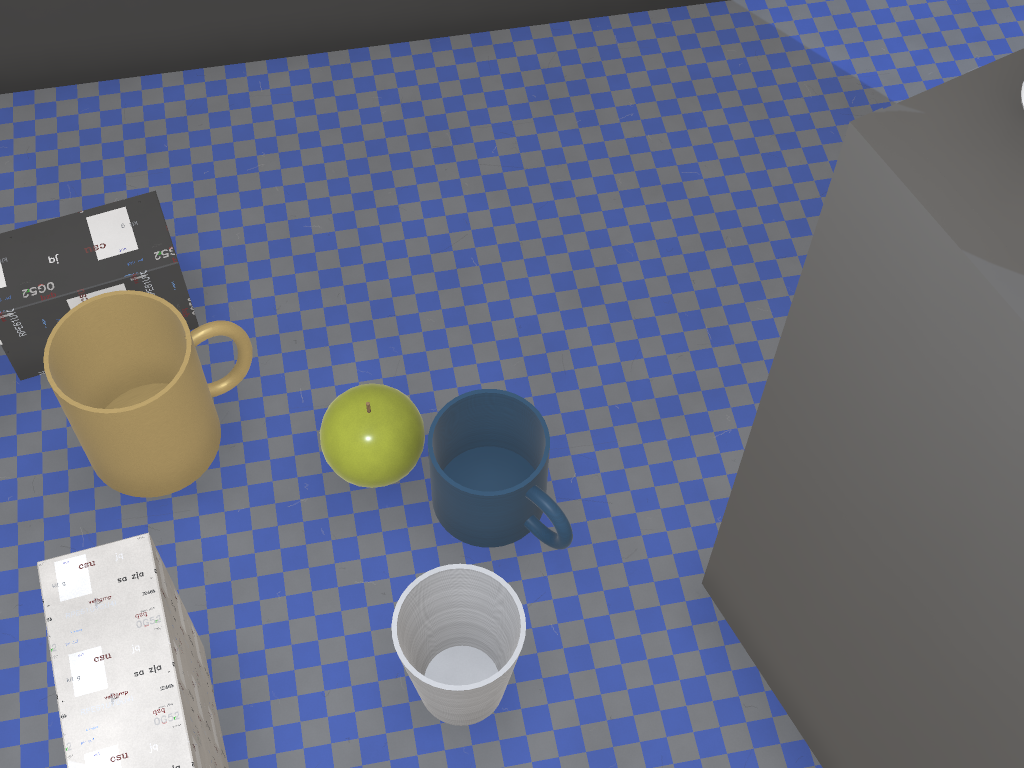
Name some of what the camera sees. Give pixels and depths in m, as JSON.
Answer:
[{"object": "cup", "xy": [459, 640], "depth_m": 0.900}, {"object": "mug", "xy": [491, 460], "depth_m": 0.976}]

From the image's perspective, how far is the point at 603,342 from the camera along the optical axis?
1032 millimetres

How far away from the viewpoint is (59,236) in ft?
3.20

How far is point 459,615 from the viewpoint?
87.5cm

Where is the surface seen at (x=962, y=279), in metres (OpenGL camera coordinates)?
(0.167, 0.039, -0.525)

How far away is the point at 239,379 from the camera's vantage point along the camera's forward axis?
97.3cm

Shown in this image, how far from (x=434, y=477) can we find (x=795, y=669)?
0.830 ft

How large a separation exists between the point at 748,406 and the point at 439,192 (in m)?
0.29

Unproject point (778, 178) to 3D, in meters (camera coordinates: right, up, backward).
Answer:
(0.210, 0.162, -1.114)

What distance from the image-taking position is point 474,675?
35.27 inches

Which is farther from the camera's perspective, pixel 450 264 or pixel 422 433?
pixel 450 264

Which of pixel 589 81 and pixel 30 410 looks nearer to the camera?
pixel 30 410

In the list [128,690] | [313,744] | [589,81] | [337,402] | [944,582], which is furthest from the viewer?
[589,81]

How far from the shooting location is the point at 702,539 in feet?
3.12

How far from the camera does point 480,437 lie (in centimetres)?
96.9

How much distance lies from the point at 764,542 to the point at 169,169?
0.57 meters

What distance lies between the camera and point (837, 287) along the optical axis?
0.61 m

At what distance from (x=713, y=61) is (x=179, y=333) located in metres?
0.52
